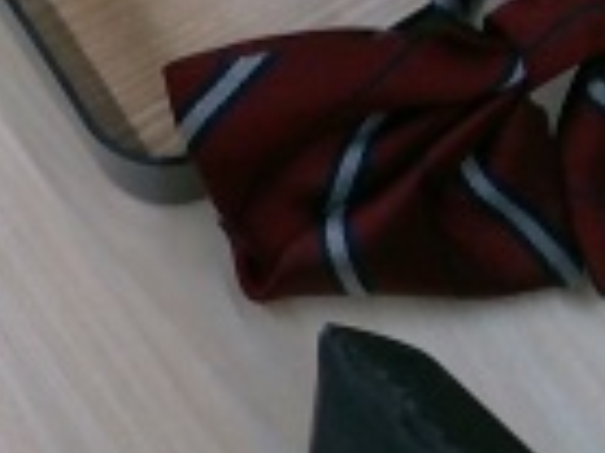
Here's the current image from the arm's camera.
What's the camera depth reading for point <359, 368>, in centimetres? A rough figure will do.

9

What's the camera depth reading for point <119, 363>, in centimetres? A rough figure will do.

20

What's the camera depth reading for point <450, 154>, in centimetres? A rough figure will do.

19

What's the camera depth reading for point <589, 32>, in centimetres? A rough figure will do.

18

What's the camera depth reading for point <546, 150>, in centimetres? A rough figure will do.

20

What's the camera depth reading for point <554, 437>, in centimetres? A rough figure will do.

21

50 cm — is point <15, 228> closer than that to the camera?

Yes

